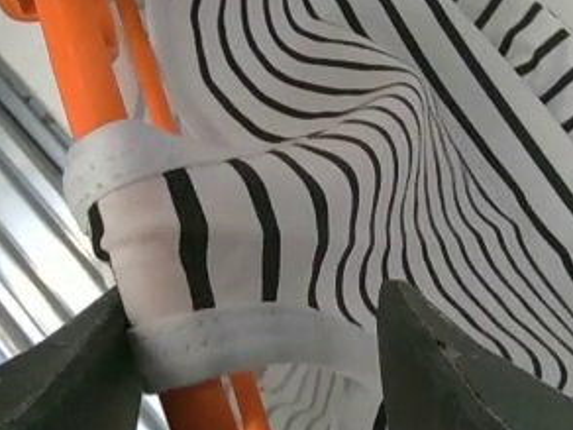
Point (159, 311) appears at a camera distance of 0.123 m.
By my estimate, point (572, 307) is 0.346 m from the camera.
Seen from the camera, point (52, 326) lies at a depth of 0.438 m.
The scene depth at point (177, 161) is 0.130 m.
The direct distance between point (52, 326) and point (430, 277) works out to 0.226 m.
